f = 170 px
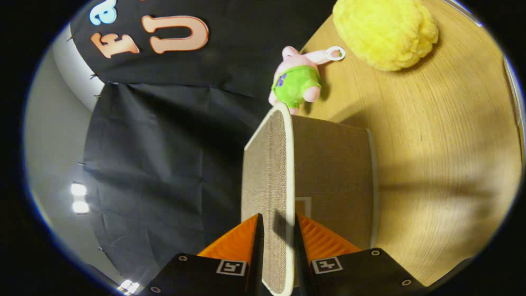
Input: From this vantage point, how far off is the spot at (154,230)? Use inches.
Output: 30.2 inches
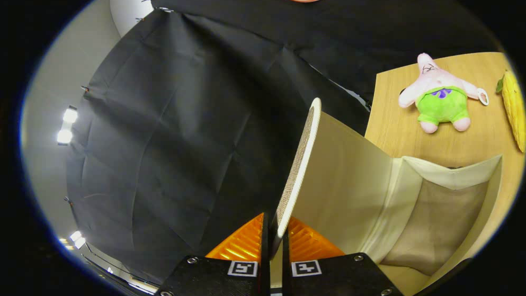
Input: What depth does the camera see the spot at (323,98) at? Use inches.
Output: 33.3 inches
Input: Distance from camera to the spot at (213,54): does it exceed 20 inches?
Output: Yes
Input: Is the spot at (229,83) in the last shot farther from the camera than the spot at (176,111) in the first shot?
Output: No
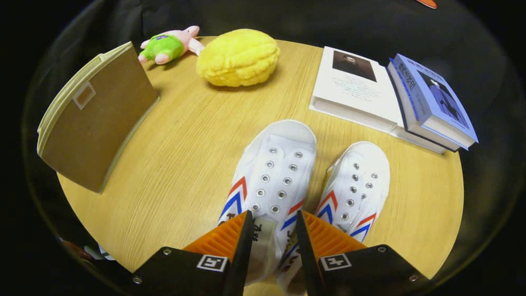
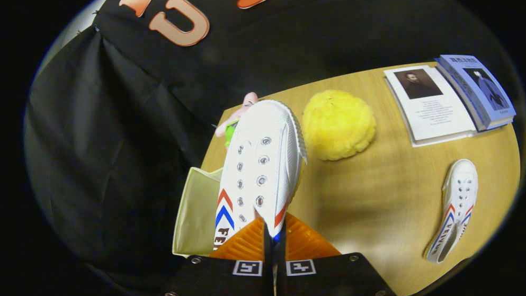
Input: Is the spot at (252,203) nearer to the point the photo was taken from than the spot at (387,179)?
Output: Yes
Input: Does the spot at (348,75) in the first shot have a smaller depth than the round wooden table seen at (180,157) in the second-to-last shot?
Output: No
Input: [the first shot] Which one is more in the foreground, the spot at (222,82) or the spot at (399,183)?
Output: The spot at (399,183)
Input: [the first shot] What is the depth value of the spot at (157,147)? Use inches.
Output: 35.8 inches
